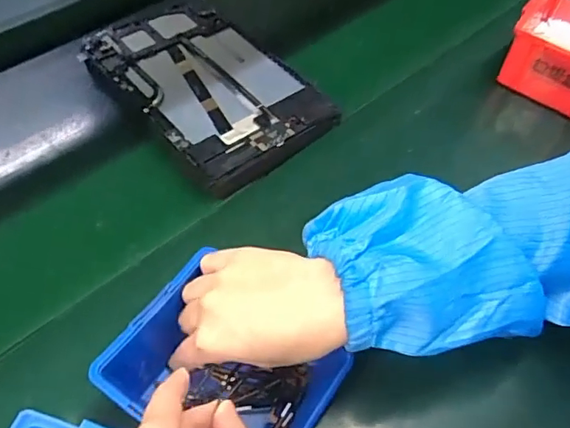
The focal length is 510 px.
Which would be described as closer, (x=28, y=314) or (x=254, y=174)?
(x=28, y=314)

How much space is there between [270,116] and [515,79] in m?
0.27

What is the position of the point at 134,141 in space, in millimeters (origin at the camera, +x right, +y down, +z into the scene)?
(-140, -67, 476)

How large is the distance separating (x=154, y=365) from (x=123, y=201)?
15.7 cm

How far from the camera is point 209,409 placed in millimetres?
230

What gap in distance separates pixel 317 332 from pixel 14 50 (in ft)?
1.65

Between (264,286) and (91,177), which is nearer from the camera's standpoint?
(264,286)

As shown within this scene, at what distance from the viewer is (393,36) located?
2.026 feet

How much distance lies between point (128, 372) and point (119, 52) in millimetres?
345

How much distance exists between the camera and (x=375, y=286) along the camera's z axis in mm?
268

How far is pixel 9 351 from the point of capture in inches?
14.69

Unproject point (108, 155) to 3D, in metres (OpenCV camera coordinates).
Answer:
(-0.163, -0.054, 0.470)

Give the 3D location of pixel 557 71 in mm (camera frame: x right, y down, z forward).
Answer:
(268, -140, 507)

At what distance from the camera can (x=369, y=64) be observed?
1.911 ft

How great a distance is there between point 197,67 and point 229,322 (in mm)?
332

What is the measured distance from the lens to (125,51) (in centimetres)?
54.1

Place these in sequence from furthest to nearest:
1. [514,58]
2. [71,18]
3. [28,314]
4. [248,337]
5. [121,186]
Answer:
[71,18] → [514,58] → [121,186] → [28,314] → [248,337]

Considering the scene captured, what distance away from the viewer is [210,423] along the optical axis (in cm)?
22.7

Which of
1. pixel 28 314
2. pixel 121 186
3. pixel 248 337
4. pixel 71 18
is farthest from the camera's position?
pixel 71 18

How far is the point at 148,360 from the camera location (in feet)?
1.13

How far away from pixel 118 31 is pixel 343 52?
0.25m

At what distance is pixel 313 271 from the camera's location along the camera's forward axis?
286 millimetres

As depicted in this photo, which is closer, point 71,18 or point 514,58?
point 514,58
